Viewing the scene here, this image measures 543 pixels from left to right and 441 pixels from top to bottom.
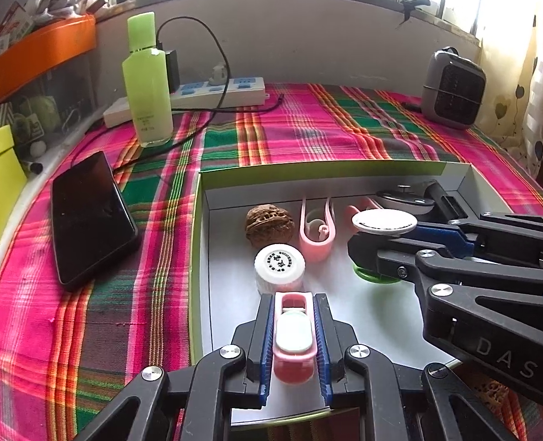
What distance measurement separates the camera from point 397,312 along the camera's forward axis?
0.427 ft

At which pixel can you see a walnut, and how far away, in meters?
(270, 225), 0.149 meters

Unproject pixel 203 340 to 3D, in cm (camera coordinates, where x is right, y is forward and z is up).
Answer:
(-3.2, 10.6, -5.4)

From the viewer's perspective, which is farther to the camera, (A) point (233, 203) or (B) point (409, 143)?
(B) point (409, 143)

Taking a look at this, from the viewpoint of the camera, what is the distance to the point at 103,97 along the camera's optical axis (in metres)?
0.436

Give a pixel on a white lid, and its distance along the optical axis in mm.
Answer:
(384,222), 117 mm

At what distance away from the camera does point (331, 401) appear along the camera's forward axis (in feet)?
0.203

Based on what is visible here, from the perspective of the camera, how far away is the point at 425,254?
87mm

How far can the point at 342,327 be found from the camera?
0.089 meters

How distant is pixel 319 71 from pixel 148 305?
54.3 centimetres

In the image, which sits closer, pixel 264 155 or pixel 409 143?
pixel 264 155

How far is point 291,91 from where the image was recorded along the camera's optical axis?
0.395 meters

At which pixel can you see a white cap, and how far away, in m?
(279, 268), 0.130 m

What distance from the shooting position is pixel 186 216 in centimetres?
18.6

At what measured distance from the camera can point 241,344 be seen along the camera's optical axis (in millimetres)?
83

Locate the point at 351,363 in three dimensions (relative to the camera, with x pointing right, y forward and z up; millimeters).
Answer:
(25, 70, -46)

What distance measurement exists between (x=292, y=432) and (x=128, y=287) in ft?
0.418

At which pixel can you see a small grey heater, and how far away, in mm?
[453, 87], 299 mm

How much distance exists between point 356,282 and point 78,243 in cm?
20.2

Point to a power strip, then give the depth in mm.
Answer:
[218,93], 324 mm

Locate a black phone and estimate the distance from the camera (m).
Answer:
(89, 212), 0.176 m

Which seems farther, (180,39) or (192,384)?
(180,39)

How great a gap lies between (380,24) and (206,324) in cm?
62.9
